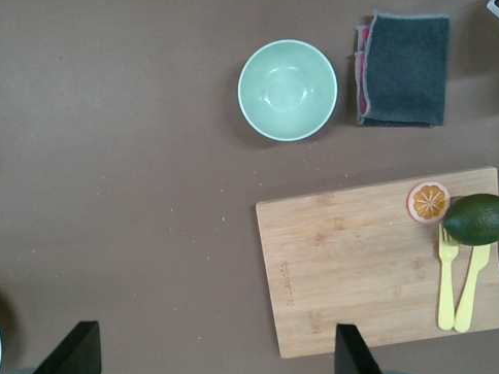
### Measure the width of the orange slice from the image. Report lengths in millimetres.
approximately 56 mm

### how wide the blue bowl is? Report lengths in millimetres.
approximately 119 mm

